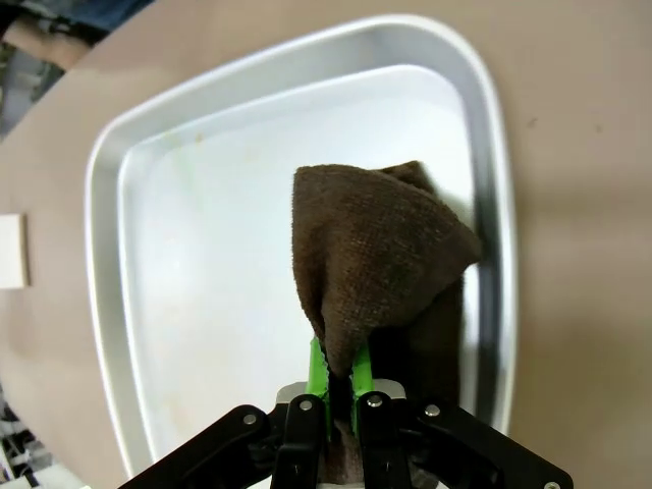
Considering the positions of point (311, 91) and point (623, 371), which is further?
point (311, 91)

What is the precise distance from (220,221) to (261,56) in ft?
0.337

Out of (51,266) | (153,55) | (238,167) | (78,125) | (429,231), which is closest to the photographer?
(429,231)

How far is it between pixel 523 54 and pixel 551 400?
0.164m

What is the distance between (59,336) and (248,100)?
15.12 inches

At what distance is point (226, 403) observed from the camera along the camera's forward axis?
0.235m

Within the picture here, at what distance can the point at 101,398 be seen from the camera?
1.083ft

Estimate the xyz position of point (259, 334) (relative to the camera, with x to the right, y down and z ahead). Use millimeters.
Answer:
(-40, 51, 218)

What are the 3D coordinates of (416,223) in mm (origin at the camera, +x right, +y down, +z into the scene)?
(29, -9, 118)

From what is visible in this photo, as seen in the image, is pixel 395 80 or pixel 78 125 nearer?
pixel 395 80

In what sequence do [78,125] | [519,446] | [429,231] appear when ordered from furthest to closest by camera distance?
[78,125], [429,231], [519,446]

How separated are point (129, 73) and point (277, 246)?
0.741ft

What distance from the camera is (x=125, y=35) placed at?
0.282 metres

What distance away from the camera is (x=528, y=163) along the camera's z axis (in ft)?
0.480

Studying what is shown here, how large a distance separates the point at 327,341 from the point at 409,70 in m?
0.134

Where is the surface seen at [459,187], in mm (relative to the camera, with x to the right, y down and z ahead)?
(60, -28, 161)

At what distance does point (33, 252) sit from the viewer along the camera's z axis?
15.91 inches

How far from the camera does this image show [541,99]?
140mm

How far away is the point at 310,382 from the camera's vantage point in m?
0.113

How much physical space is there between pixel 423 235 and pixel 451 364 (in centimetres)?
7.1

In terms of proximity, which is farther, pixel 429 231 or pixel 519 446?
pixel 429 231

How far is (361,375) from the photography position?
111 millimetres

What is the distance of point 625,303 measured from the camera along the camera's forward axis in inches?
5.02
